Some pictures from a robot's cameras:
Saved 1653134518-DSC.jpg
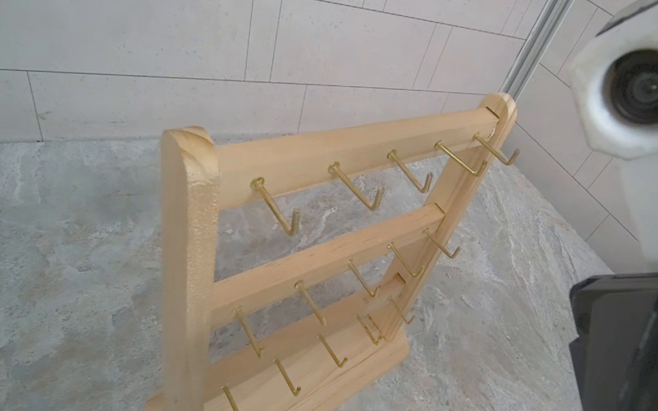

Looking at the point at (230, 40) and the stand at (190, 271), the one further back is the point at (230, 40).
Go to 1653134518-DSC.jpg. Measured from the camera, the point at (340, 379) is 15 inches away.
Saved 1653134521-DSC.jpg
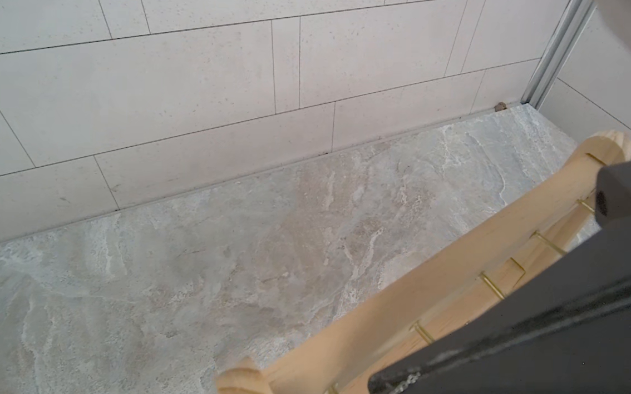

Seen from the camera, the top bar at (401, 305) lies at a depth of 5 inches.
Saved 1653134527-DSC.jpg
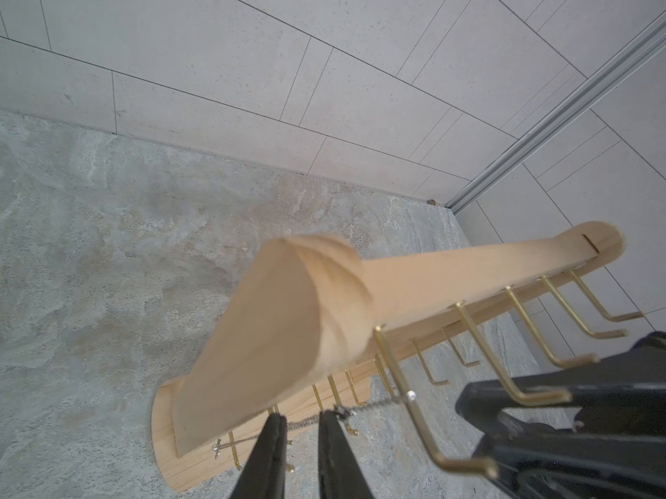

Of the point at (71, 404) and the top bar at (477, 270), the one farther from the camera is the point at (71, 404).
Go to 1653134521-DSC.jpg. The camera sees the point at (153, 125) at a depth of 19 inches.
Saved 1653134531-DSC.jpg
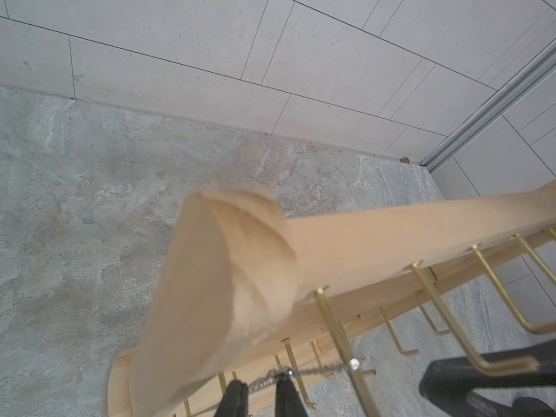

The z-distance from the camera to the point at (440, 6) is 18 inches.
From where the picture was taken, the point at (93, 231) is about 12 inches away.
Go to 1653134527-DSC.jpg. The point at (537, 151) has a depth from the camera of 26 inches.
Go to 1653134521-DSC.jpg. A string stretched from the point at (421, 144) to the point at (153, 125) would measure 16 inches.
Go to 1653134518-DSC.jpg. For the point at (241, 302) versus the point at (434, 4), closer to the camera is the point at (241, 302).
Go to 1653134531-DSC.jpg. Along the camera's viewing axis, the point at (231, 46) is 17 inches out.
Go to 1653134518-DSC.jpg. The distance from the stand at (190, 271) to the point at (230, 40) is 17 inches.
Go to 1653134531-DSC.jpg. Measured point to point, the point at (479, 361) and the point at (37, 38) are 20 inches apart.
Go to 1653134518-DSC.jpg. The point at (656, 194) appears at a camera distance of 4 inches.
